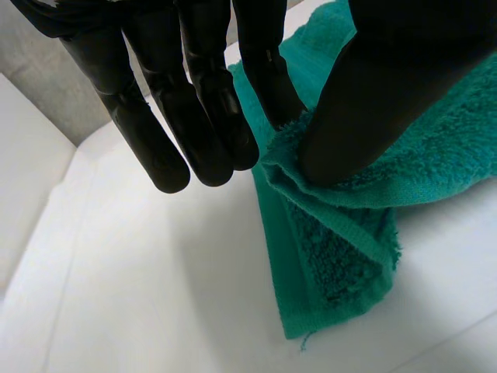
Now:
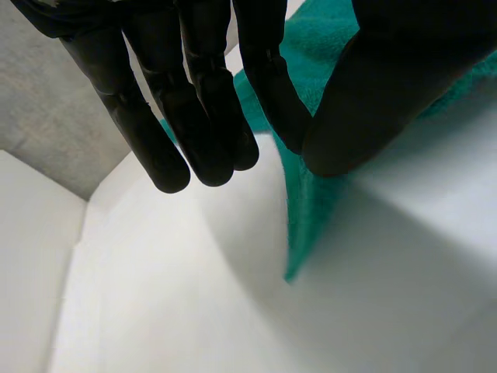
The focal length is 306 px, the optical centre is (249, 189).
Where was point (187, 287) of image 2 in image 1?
[166, 250]
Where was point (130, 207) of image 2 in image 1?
[121, 160]
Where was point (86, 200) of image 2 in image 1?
[76, 146]
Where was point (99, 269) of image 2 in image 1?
[75, 215]
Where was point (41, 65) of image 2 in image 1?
out of view
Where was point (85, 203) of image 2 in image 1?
[74, 149]
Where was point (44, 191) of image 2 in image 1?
[34, 125]
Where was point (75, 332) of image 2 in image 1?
[36, 273]
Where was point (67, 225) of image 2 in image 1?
[50, 165]
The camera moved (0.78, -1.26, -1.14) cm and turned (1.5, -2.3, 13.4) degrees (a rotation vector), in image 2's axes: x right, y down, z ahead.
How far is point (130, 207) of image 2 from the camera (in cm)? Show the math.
Match in image 1: (121, 160)
Lens distortion: small
Without the rotation = (121, 160) rotated by (-1.5, 2.3, -13.4) degrees = (133, 197)
Parallax in y = 197 - 207 = -10 px
Pixels from centre = 197 - 189 = 8 px
Depth = (focal length × move down - pixels from centre × move ahead) / parallax = (306 × (-1.26) - 8 × (-1.14)) / (-10) = (-385.56 - (-9.12)) / (-10) = -376.44 / (-10) = 37.6 cm
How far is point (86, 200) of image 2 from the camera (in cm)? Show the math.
Match in image 1: (76, 146)
Lens distortion: small
Without the rotation = (76, 146) rotated by (-1.5, 2.3, -13.4) degrees = (88, 194)
Parallax in y = 194 - 200 = -6 px, too small to triangulate
Depth by eye ≈ 55.4 cm
